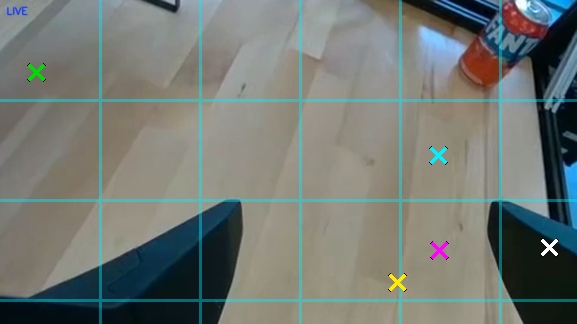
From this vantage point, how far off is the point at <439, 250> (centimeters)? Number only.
40.6
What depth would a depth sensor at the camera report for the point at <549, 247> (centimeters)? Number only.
7.5
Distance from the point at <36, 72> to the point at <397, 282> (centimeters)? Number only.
40.1
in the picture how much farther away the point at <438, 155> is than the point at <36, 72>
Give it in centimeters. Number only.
6.5
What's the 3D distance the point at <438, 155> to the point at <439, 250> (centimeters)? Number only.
12.0
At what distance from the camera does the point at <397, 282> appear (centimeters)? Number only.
38.0
